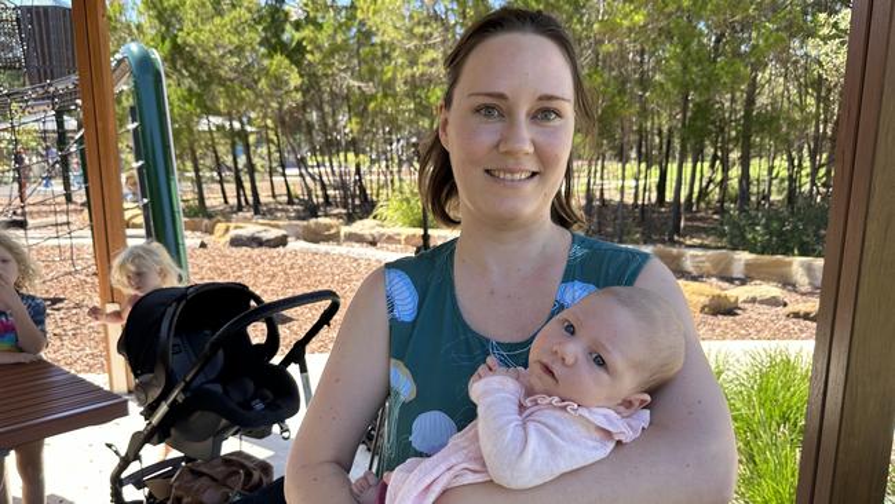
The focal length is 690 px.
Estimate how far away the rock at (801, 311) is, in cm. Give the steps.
Edge pixels: (784, 309), (818, 309)
Actual size ≈ 31.4 cm
Size in the image = 818 - 784 = 34 px
Depth = focal length · actual size / size in the image = 690 · 31.4 / 34 = 637.2 cm
